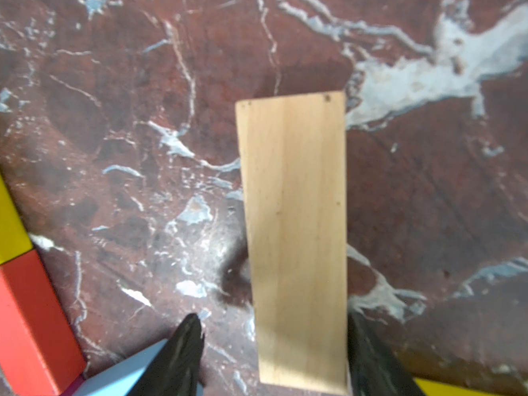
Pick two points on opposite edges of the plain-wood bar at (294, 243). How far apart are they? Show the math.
Real size ≈ 2.9 cm
Edges: (248, 244), (346, 243)
Apparent size = sqrt((346 - 248)^2 + (244 - 243)^2) = 98 px
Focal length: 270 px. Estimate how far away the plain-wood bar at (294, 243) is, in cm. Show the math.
Depth = focal length * real size / apparent size = 270 * 2.9 / 98 = 8.0 cm
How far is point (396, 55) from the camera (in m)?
0.076
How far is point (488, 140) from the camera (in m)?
0.075
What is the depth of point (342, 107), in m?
0.068
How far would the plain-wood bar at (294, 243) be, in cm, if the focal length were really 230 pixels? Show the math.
Depth = focal length * real size / apparent size = 230 * 2.9 / 98 = 6.8 cm
